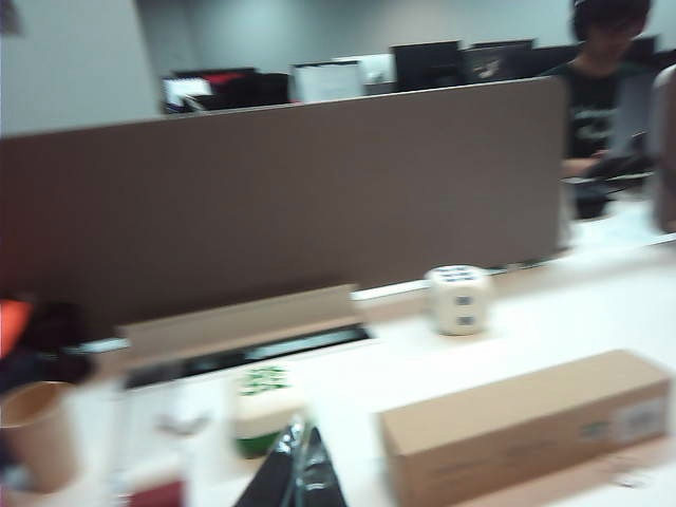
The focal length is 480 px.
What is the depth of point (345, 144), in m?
0.743
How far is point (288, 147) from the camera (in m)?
0.723
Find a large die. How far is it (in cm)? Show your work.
Pixel: (461, 289)
Edge pixels: (457, 267), (466, 334)
Apparent span = √((466 − 457)² + (334 − 267)²) = 68 px
Physical span ≈ 10.1 cm
Distance = focal length × physical span / apparent span = 480 × 10.1 / 68 = 71.3 cm
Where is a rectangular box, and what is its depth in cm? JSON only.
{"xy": [461, 446], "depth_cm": 41.7}
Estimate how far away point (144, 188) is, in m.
0.695
